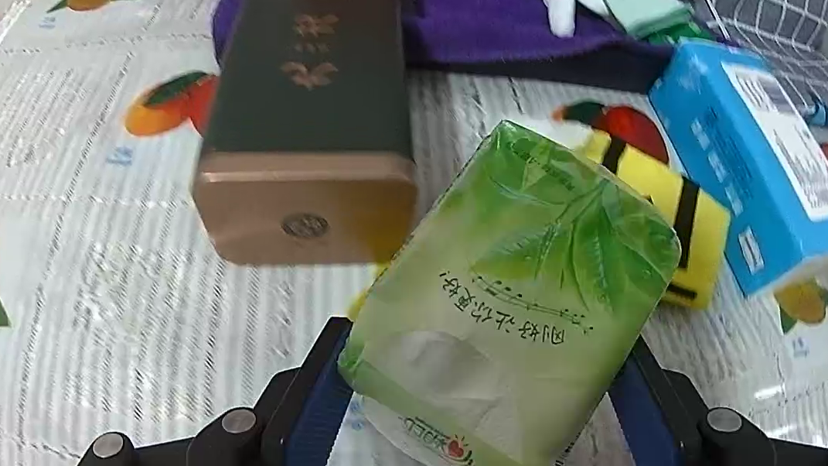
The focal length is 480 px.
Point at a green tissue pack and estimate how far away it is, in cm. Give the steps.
Location: (514, 325)
Endpoints: (405, 246), (612, 382)
Apparent size = √((612 - 405)² + (382 - 246)²) = 248 px
True size ≈ 5.5 cm
Distance from the camera = focal length · true size / apparent size = 480 · 5.5 / 248 = 10.6 cm
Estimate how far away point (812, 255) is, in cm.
19.8
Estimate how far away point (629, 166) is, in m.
0.237
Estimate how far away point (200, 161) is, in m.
0.139
